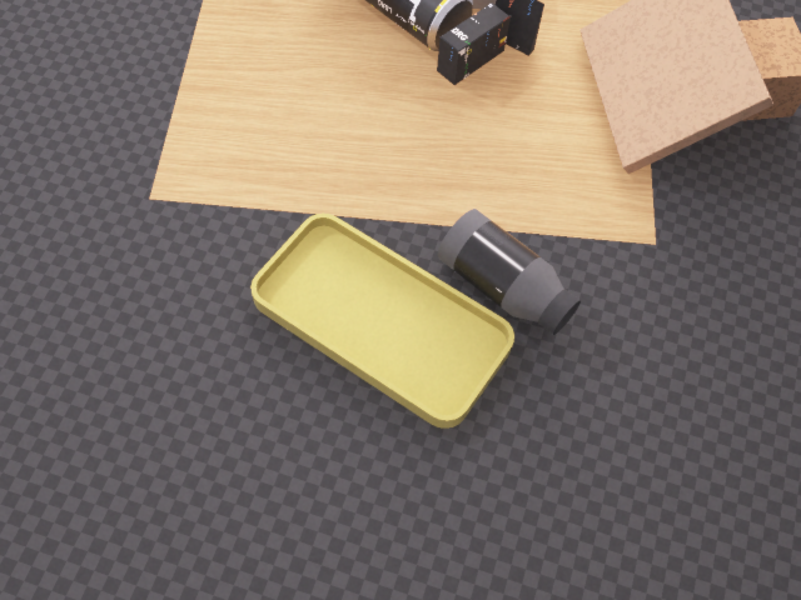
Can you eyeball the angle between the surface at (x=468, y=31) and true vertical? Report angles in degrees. 90 deg
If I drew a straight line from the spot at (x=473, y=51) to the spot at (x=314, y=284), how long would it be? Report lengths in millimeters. 238 mm
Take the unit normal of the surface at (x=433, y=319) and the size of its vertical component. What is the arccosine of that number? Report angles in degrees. 0 deg
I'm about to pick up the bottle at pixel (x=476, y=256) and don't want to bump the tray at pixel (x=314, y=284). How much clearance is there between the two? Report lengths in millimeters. 5 mm
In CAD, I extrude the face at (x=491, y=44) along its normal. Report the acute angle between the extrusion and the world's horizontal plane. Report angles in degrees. 0 deg
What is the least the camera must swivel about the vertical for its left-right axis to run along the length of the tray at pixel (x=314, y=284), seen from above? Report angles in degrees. 35 deg
